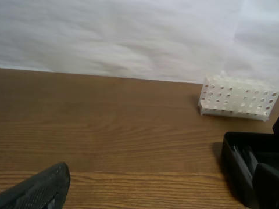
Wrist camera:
how far forward must the claw go to be level with the rack at (240, 100)
Use centimeters. Round it.
=> 37
the tray at (240, 165) less than 10 centimeters from the end effector fingertips
=> no
The gripper must shift which way to line up with the rack at (240, 100), left or right?
=> right
